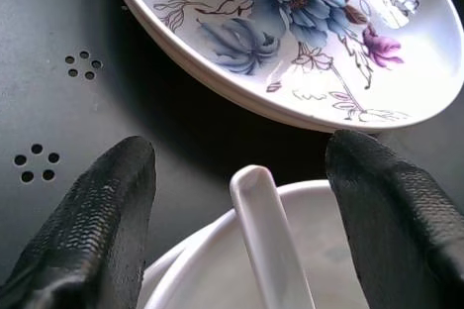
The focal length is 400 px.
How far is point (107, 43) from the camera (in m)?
0.192
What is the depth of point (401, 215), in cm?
6.6
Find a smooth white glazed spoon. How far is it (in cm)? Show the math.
Location: (272, 274)
Edges: (255, 276), (299, 261)
Size in the image = √((299 - 255)² + (276 - 261)²) = 46 px
Real size ≈ 1.3 cm
Distance from the camera = focal length · real size / size in the image = 400 · 1.3 / 46 = 11.3 cm
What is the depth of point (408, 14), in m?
0.264
